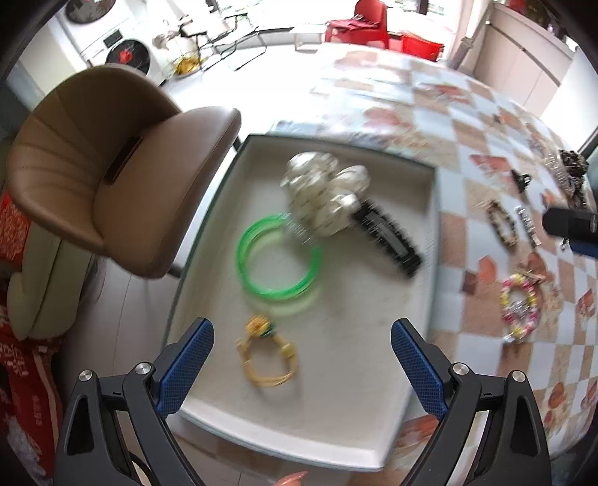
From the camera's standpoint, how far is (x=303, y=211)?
0.20 meters

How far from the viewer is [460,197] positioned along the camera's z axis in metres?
0.22

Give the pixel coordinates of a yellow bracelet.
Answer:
(267, 355)

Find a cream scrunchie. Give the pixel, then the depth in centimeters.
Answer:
[321, 194], 18.4 centimeters

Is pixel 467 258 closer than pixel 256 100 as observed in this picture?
Yes

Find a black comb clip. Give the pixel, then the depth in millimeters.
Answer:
(389, 239), 195 millimeters

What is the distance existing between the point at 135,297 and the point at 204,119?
0.82 m

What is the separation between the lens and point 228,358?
0.18m

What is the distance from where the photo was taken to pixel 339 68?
0.34 meters

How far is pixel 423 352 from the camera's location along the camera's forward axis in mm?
75

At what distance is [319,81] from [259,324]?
37.8 cm

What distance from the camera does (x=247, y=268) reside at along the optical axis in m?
0.21

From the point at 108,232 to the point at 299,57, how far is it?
1.78 m

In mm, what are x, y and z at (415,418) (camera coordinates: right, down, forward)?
(109, 162, 149)

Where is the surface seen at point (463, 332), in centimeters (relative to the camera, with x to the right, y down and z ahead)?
(16.1, 8.5, 17.2)

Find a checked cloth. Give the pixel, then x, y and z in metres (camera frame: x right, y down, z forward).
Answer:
(467, 157), at (0.234, -0.124, 0.244)

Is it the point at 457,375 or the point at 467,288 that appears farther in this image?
the point at 467,288

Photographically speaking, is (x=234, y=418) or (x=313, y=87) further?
(x=313, y=87)

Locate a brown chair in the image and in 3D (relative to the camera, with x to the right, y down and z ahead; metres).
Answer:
[111, 168], at (-0.565, -0.235, 0.501)

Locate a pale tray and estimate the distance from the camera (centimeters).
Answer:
[430, 239], 19.2 centimeters

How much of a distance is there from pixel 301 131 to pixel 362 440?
35.5 centimetres

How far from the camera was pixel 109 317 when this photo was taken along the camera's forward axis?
0.82 m

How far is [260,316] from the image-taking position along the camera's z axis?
19.6cm
